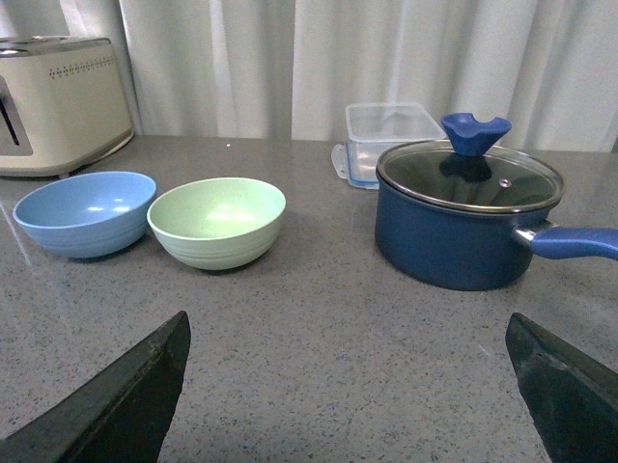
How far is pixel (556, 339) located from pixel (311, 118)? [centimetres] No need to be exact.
about 68 centimeters

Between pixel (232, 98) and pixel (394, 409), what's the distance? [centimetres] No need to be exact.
about 63 centimeters

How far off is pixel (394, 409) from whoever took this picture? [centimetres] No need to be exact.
about 25 centimeters

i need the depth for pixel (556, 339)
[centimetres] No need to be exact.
about 9 centimeters

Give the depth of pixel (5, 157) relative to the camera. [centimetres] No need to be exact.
about 55 centimeters

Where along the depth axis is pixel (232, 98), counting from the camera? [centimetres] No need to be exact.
about 72 centimeters

